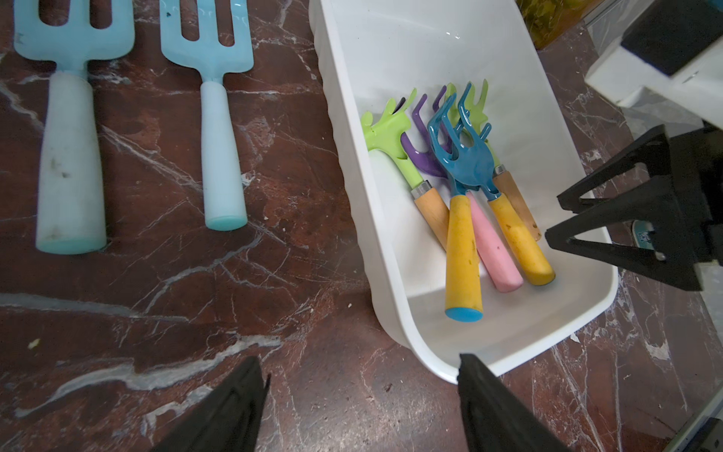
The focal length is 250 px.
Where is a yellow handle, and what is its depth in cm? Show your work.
Pixel: (538, 270)
Endpoints: (495, 199), (546, 283)
Apparent size = sqrt((546 - 495)^2 + (283 - 199)^2) = 98 px
Real size ≈ 9.8 cm
Depth = focal length * real size / apparent size = 250 * 9.8 / 98 = 25.0 cm
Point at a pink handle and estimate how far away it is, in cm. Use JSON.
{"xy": [495, 258], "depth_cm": 24.4}
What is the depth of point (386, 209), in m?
0.24
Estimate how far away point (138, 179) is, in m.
0.17
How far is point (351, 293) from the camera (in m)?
0.21
